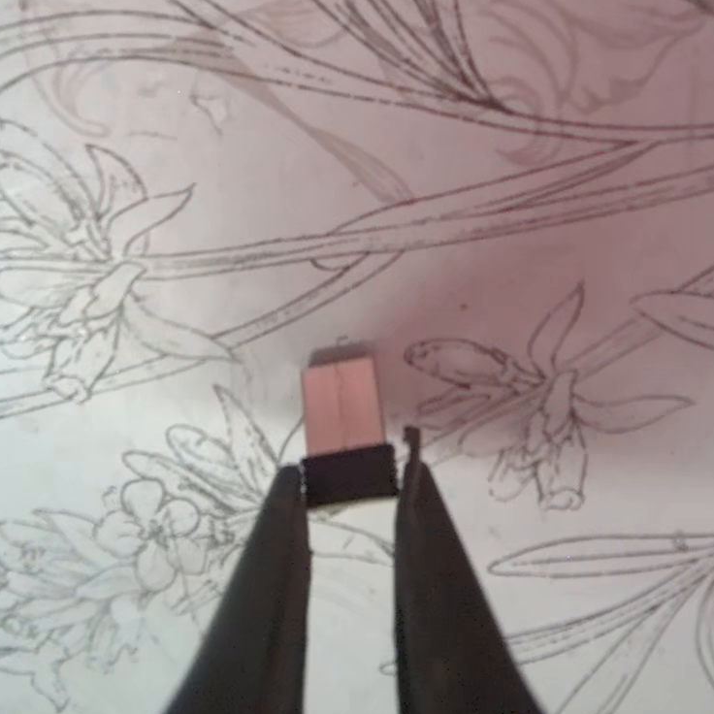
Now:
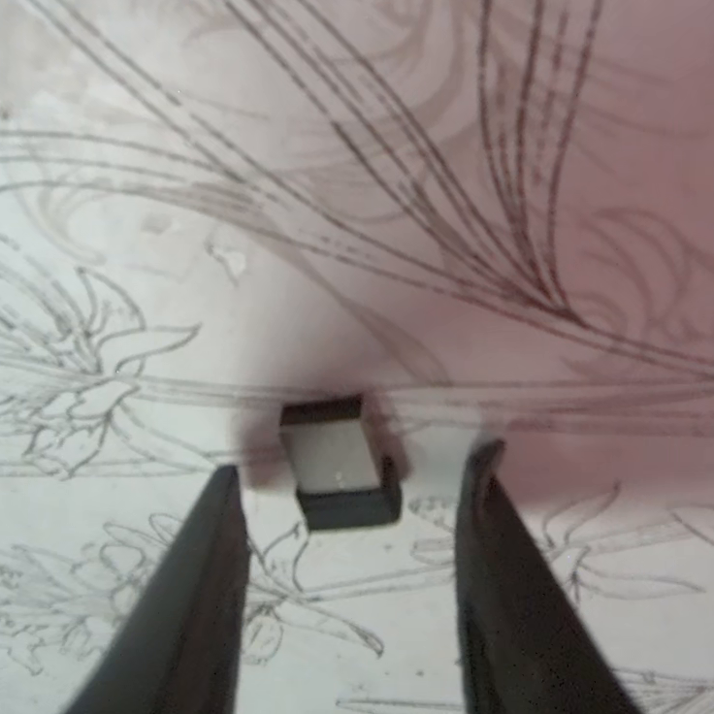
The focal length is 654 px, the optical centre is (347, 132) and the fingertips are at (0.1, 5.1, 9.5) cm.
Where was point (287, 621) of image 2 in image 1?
[314, 550]
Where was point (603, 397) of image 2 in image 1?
[543, 185]
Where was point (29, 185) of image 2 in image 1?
[45, 68]
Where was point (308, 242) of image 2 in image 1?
[273, 75]
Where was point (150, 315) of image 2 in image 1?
[151, 183]
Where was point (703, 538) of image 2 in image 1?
[673, 333]
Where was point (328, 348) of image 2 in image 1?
[304, 185]
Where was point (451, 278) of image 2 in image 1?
[392, 87]
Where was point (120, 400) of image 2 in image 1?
[130, 287]
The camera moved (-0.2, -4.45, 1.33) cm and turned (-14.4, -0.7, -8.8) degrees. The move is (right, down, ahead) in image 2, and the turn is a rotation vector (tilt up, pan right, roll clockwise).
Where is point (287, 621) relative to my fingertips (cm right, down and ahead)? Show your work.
In image 1: (314, 550)
Lens distortion: small
With the camera's turn undone = (314, 550) rotated by (14.4, 0.7, 8.8) degrees = (281, 339)
Shift in y = 339 - 621 = -282 px
Pixels from centre = 339 - 132 = 207 px
Depth = (focal length * move down - pixels from centre * move ahead) / shift = (654 * (-4.45) - 207 * 1.33) / (-282) = (-2910.3 - 275.31) / (-282) = -3185.61 / (-282) = 11.3 cm
Right of the camera ~ -1.0 cm
Down from the camera ~ 7.9 cm
From the fingertips = (right, down, depth) - fingertips = (-1.0, 7.9, 11.3) - (0.1, 5.1, 9.5) = (-1.1, 2.8, 1.8) cm
Would closing now pinch that exact spot? no
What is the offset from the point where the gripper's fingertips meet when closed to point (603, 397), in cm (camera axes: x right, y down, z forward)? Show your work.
In image 1: (543, 185)
Lens distortion: small
With the camera's turn undone = (543, 185) rotated by (14.4, 0.7, 8.8) degrees = (555, 51)
Shift in y = 51 - 397 = -346 px
Pixels from centre = 51 - 132 = -81 px
Depth = (focal length * move down - pixels from centre * move ahead) / shift = (654 * (-4.45) - (-81) * 1.33) / (-346) = (-2910.3 - (-107.73)) / (-346) = -2802.57 / (-346) = 8.1 cm
Right of the camera ~ 3.2 cm
Down from the camera ~ 3.1 cm
From the fingertips = (right, down, depth) - fingertips = (3.2, 3.1, 8.1) - (0.1, 5.1, 9.5) = (3.1, -2.0, -1.4) cm
Would closing now pinch that exact spot? no
